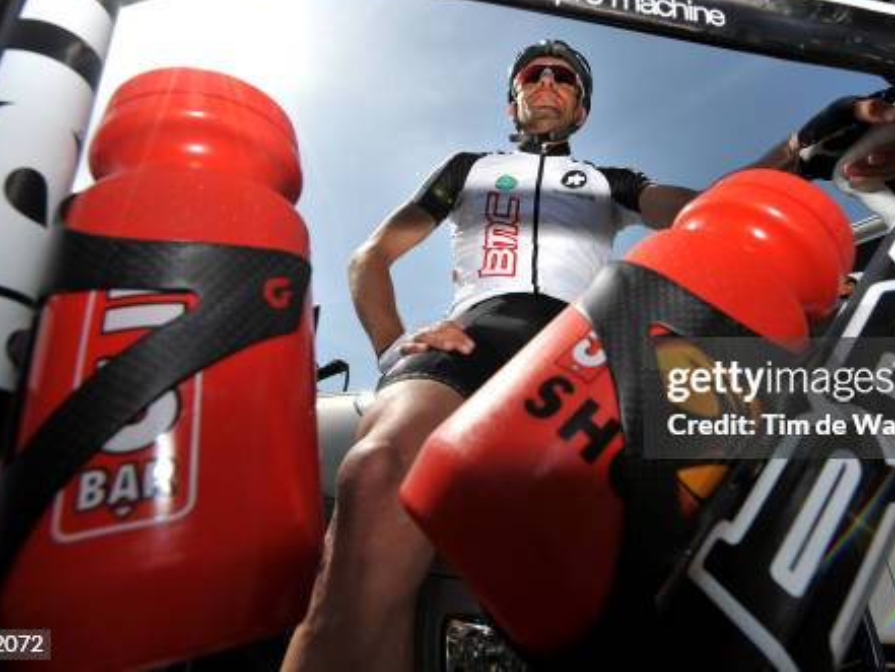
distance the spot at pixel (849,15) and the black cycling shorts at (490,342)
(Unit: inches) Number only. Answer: 29.6
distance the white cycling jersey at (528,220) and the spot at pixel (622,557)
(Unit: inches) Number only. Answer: 44.0
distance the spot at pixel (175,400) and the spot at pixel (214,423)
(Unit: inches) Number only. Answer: 1.4
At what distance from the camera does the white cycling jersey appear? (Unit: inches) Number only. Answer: 64.9
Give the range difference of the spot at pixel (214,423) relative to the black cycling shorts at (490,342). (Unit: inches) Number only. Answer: -26.1
